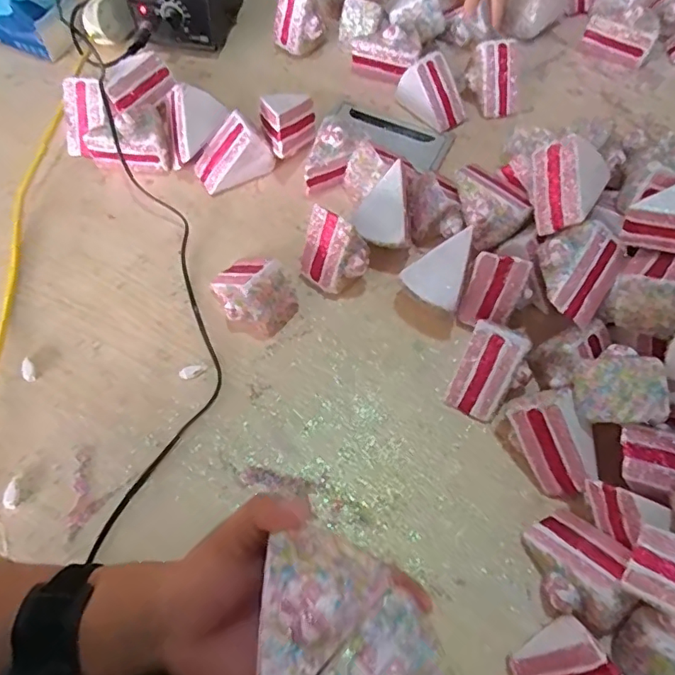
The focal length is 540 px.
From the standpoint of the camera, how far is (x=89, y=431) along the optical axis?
1.642 ft

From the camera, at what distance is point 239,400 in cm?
51.9

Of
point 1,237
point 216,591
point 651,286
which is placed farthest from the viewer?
point 1,237

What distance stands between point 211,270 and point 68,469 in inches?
9.41

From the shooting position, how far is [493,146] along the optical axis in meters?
0.689

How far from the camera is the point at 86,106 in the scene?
2.068ft

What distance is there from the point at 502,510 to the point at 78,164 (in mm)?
608

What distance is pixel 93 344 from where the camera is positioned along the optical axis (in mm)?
543

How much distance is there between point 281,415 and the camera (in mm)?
514

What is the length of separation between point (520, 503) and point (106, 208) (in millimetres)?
538

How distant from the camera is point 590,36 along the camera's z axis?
29.42 inches

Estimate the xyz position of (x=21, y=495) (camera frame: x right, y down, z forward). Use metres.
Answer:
(-0.279, 0.140, 0.474)

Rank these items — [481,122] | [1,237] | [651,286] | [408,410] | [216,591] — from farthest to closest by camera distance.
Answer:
[481,122]
[1,237]
[408,410]
[651,286]
[216,591]

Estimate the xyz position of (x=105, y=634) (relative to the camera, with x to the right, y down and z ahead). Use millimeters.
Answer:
(-131, 168, 302)

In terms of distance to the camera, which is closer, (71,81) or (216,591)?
(216,591)

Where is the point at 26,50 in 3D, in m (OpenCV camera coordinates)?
(-0.414, -0.382, 0.714)

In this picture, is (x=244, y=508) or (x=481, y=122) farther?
(x=481, y=122)

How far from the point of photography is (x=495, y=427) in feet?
1.703

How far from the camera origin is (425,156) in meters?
0.670

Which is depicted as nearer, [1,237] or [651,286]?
[651,286]

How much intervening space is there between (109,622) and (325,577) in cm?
13.6

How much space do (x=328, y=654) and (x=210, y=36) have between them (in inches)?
28.79

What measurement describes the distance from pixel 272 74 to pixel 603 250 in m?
0.506
